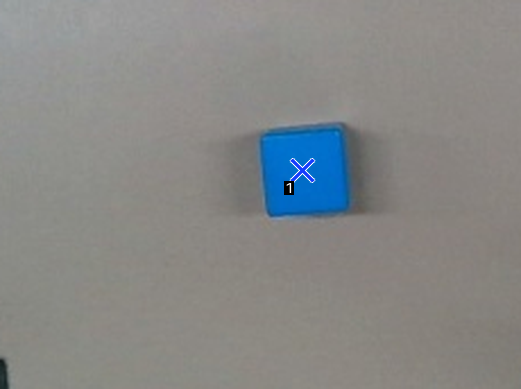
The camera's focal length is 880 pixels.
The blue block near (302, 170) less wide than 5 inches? Yes
